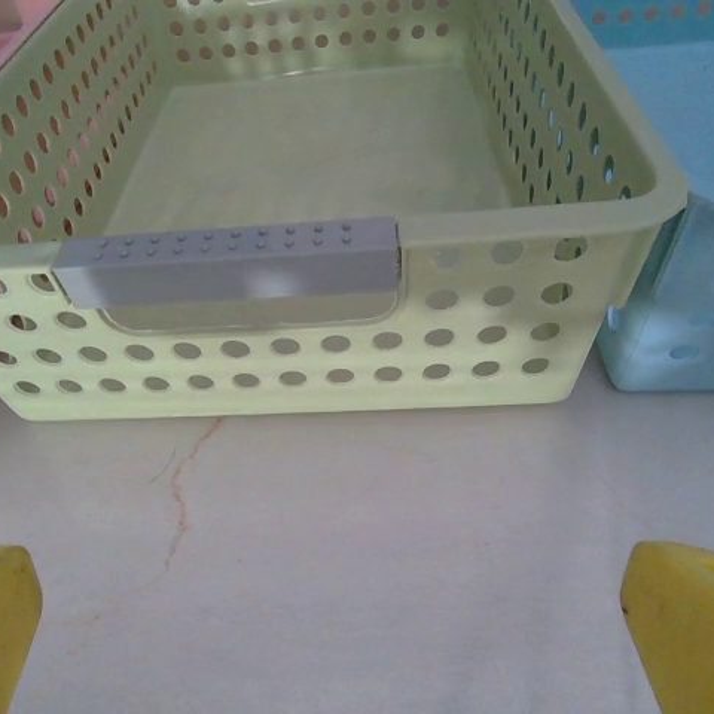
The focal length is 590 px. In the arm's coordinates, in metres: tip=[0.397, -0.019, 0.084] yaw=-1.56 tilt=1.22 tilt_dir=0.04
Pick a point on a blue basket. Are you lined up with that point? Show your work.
Blue basket: pixel (707, 320)
Going straight down, the gripper lands at: (349, 693)
Error right in the picture ≈ 0.106 m
Error up in the picture ≈ 0.081 m
Picture right, in the arm's axes = (cos(yaw), sin(yaw)) = (cos(-1.56), sin(-1.56)) = (0.011, -1.000)
Picture up, in the arm's axes = (-sin(yaw), cos(yaw)) = (1.000, 0.011)
Move = error right × picture right + error up × picture up = 0.106 × (0.011, -1.000) + 0.081 × (1.000, 0.011) = (0.082, -0.105) m
Target = tip + move = (0.397, -0.019) + (0.082, -0.105) = (0.479, -0.124) m
Distance to move = √(0.082² + (-0.105)²) = 0.133 m
Lined up (within 0.02 m)? 0.133 ≥ 0.02, so no
